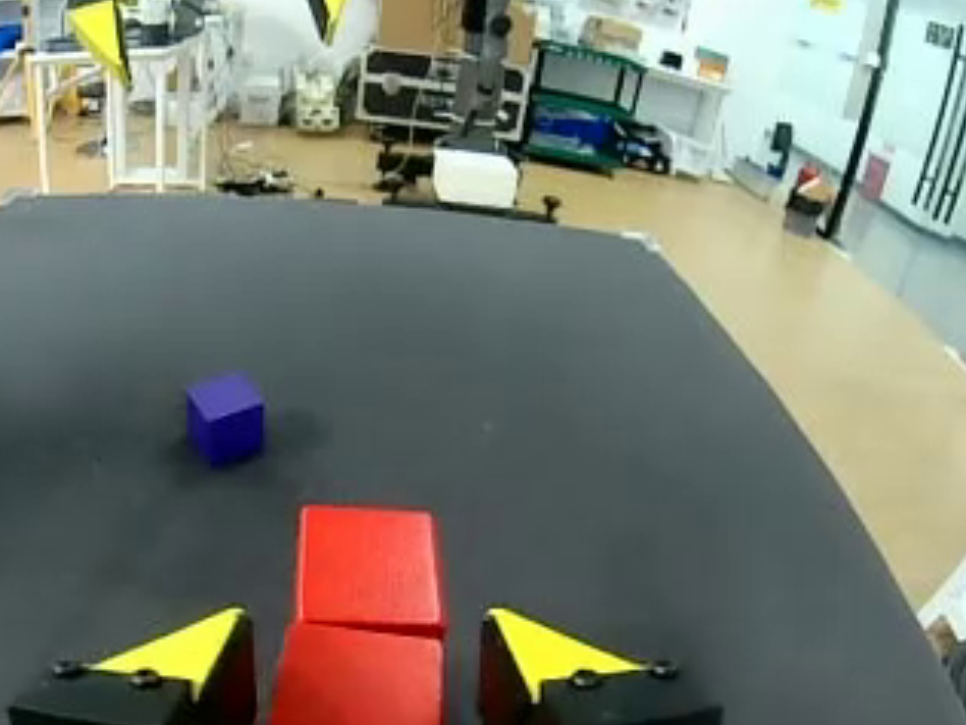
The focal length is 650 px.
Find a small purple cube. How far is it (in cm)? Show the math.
Location: (224, 408)
Opposite edges: (217, 378), (238, 461)
Apparent size = sqrt((238 - 217)**2 + (461 - 378)**2) = 86 px
Physical size ~ 4.3 cm
Depth = focal length * physical size / apparent size = 650 * 4.3 / 86 = 32.5 cm
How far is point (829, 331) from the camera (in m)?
2.292
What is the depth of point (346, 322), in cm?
43.3
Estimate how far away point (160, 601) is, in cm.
24.3
